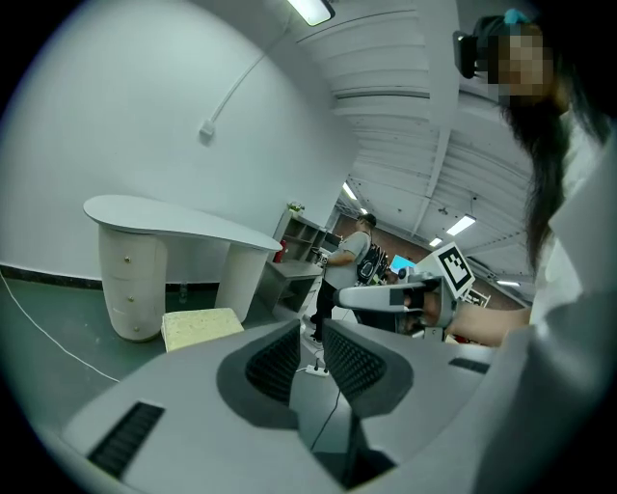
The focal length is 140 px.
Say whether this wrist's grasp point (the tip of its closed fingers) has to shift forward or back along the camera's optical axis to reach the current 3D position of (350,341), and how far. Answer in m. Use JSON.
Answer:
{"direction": "back", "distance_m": 0.034}

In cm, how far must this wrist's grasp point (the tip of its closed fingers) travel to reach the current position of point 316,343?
187.2

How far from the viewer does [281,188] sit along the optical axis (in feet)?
4.747

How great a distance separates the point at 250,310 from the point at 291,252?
0.886 m

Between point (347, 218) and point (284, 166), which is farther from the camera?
point (347, 218)

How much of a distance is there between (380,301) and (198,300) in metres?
1.474

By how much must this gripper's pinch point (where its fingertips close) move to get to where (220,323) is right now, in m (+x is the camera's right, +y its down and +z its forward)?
(-0.416, 0.301, 0.451)

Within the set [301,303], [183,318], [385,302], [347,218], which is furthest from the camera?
[347,218]

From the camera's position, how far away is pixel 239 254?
898mm

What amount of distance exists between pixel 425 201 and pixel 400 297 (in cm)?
323.8

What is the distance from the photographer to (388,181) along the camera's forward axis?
2.638 m

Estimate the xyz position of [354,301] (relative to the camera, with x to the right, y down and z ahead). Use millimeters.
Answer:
(50, 62, 153)

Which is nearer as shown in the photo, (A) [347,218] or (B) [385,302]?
(B) [385,302]

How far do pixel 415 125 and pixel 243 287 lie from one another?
2.400 metres

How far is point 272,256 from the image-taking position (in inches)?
62.91

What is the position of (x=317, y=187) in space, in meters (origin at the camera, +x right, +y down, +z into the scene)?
(0.107, -0.768, 1.824)

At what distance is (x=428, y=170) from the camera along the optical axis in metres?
1.709

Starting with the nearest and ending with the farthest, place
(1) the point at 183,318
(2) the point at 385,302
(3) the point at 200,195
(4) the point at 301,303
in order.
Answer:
1. (2) the point at 385,302
2. (1) the point at 183,318
3. (3) the point at 200,195
4. (4) the point at 301,303

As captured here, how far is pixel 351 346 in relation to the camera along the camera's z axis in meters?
0.075

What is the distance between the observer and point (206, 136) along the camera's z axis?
761 mm

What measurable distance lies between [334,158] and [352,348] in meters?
2.157

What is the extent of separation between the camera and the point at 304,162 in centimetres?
149.0

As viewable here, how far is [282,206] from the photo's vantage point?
61.45 inches

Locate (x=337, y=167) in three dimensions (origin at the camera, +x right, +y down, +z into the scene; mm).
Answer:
(412, -1144, 1939)

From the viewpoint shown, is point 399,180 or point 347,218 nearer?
point 399,180

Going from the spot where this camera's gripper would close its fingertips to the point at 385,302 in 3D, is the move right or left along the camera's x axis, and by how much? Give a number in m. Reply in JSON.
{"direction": "right", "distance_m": 0.075}

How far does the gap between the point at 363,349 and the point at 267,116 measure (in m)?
1.541
